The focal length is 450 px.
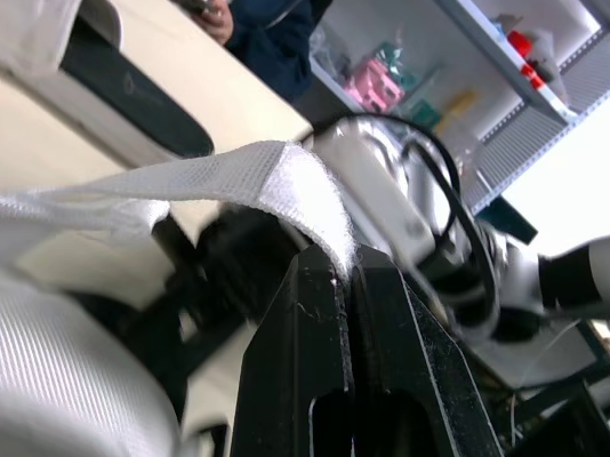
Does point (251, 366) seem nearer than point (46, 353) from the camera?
Yes

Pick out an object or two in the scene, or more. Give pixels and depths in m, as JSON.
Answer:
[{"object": "strap", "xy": [261, 182], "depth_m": 0.085}]

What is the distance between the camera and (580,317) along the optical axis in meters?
0.34

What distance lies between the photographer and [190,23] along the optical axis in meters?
0.65

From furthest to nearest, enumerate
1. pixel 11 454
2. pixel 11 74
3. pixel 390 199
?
pixel 11 74
pixel 390 199
pixel 11 454

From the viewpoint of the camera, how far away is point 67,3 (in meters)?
0.26

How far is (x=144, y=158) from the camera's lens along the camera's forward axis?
0.31m

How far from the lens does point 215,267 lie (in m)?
0.17

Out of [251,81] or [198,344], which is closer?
[198,344]

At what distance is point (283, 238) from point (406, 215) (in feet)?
0.16

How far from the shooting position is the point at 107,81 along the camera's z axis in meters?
0.30

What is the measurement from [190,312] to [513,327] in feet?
0.87

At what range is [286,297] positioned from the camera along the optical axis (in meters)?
0.07

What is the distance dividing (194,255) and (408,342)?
134mm

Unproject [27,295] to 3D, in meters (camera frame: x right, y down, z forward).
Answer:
(-0.067, 0.016, 0.106)

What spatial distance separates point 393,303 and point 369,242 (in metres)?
0.07

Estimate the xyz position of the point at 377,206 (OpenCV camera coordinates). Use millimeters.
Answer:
(22, -7, 137)

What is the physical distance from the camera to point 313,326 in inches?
2.55
